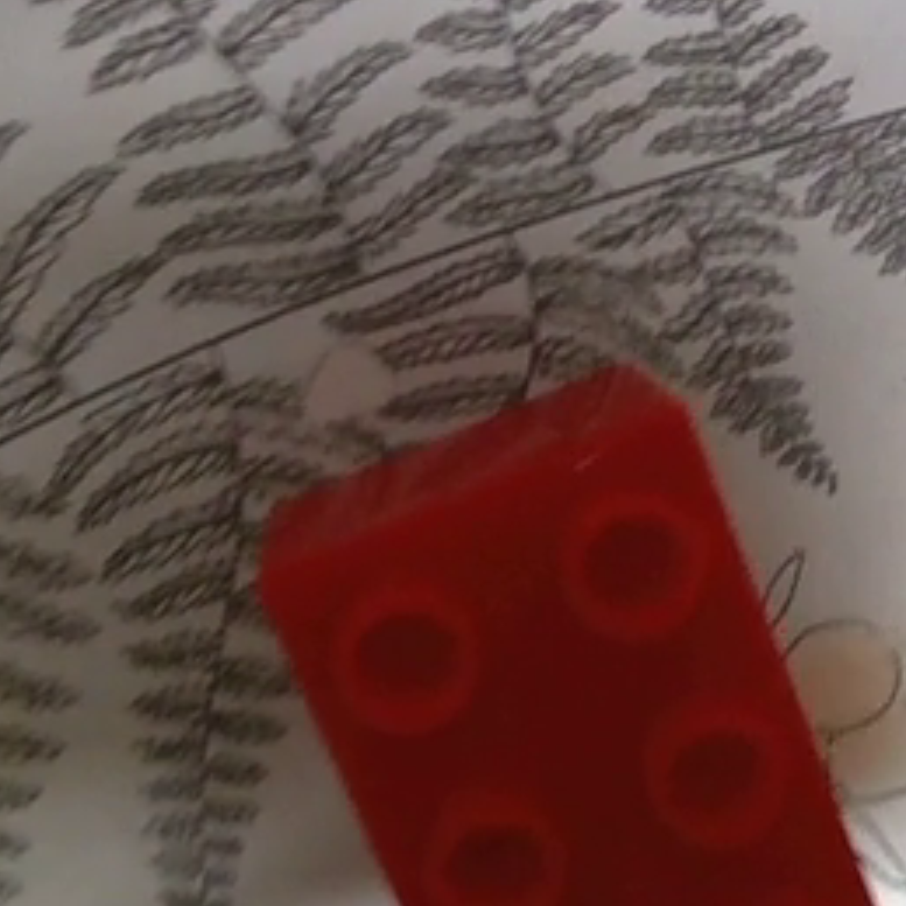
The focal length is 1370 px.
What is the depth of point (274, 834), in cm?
11.4
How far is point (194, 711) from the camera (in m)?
0.112
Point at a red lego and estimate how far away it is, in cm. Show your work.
Pixel: (575, 771)
Edges: (373, 846), (788, 669)
Apparent size = sqrt((788 - 373)^2 + (846 - 669)^2) = 451 px
Actual size: about 3.1 cm
Depth = focal length * actual size / apparent size = 1370 * 3.1 / 451 = 9.4 cm
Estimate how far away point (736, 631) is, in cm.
9.2
